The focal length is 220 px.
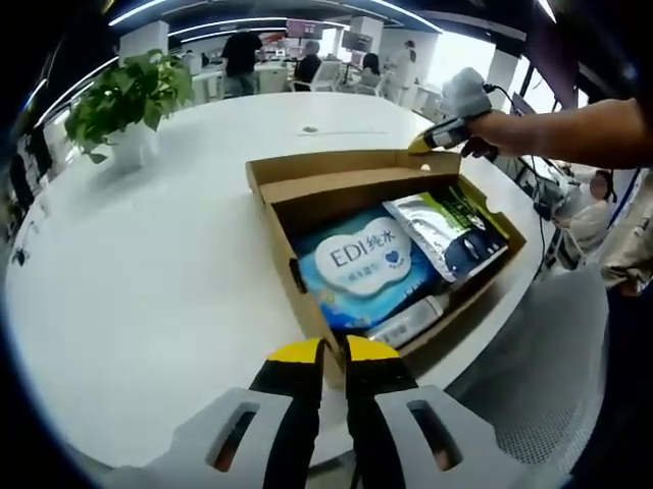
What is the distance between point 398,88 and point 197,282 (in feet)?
12.35

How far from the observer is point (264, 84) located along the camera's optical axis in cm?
223.7

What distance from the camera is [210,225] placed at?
0.27 m

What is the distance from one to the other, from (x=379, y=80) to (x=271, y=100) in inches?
100.38

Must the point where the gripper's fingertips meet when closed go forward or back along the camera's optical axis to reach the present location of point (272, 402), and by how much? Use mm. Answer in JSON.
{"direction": "back", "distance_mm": 74}

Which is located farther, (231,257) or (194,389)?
(231,257)

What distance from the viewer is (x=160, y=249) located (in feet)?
0.76

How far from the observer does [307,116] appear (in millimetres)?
610

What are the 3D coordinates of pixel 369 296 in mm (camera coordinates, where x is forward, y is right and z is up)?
(203, 34, -53)

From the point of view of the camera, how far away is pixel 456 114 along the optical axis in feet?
0.84

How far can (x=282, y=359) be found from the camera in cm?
8.0

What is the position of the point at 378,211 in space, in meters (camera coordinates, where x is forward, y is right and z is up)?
(0.252, 0.052, 0.038)

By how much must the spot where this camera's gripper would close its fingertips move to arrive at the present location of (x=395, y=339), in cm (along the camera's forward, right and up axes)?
(5.0, 5.7, -3.7)

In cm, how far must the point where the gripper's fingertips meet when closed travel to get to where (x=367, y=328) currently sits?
7.9

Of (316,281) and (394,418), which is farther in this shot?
(316,281)

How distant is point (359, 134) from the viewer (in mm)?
547

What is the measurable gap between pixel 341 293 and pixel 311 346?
111 mm

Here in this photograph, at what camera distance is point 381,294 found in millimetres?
206

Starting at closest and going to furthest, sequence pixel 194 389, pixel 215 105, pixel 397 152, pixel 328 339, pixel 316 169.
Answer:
pixel 328 339 < pixel 194 389 < pixel 316 169 < pixel 397 152 < pixel 215 105

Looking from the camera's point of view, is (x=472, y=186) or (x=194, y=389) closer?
(x=194, y=389)

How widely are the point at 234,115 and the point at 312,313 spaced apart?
73.7 centimetres

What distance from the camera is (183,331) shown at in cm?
17.3

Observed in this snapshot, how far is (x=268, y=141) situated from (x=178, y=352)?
0.47 metres

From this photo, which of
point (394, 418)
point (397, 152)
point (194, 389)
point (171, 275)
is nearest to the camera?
point (394, 418)

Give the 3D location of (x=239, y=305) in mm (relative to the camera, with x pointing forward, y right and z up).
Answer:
(208, -102, -66)

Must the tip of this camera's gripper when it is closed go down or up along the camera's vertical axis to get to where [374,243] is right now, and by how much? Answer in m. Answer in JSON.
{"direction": "up", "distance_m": 0.049}

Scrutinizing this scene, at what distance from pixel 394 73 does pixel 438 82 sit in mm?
2165
